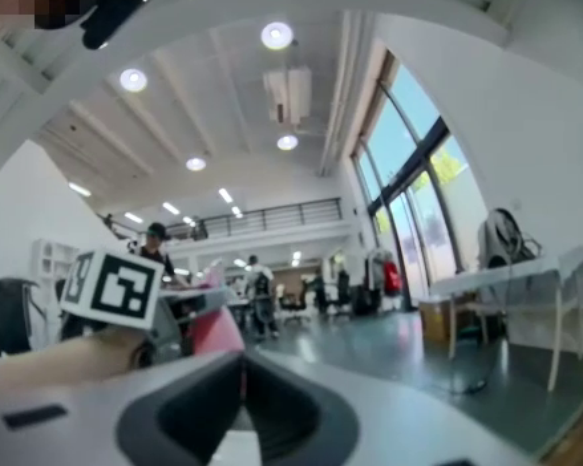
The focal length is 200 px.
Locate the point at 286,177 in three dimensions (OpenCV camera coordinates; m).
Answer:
(-0.147, -1.897, 6.756)

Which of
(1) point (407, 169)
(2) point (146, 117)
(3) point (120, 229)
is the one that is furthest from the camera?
(3) point (120, 229)

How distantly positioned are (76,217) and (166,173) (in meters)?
4.296

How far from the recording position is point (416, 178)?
3.507m

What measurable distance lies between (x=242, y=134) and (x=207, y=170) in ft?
5.754

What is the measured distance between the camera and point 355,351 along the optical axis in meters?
2.291

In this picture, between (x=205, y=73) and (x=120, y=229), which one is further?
(x=120, y=229)

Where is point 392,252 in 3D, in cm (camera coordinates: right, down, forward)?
(232.1, 42.3, 450.1)

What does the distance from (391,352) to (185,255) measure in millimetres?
6088

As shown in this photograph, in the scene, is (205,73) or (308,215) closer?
(205,73)

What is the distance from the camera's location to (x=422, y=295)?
3.568 metres

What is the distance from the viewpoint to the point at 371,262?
4.421m

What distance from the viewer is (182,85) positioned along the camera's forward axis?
3975mm

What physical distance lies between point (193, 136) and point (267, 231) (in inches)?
156.68

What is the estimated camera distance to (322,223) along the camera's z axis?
6.355 meters

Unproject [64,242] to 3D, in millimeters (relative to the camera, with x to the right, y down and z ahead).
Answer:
(-3966, 72, 2113)

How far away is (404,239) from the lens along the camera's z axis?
4137 mm

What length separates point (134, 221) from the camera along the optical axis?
6253 millimetres

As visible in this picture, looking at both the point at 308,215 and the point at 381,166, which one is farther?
the point at 308,215

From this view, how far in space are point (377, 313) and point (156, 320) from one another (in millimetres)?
5146

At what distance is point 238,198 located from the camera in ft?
22.250

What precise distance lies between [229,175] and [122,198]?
14.358ft

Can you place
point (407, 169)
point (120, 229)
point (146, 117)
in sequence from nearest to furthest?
point (407, 169), point (146, 117), point (120, 229)
